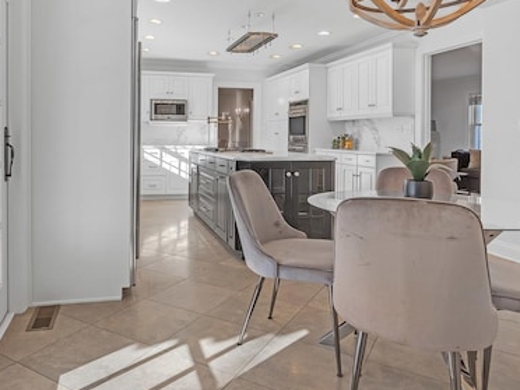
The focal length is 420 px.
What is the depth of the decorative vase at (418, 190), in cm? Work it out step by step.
Edges: (404, 189), (432, 189)
Real span ~ 13.1 cm
Apparent span = 432 - 404 = 28 px
Depth = focal length * real span / apparent span = 420 * 13.1 / 28 = 196.5 cm
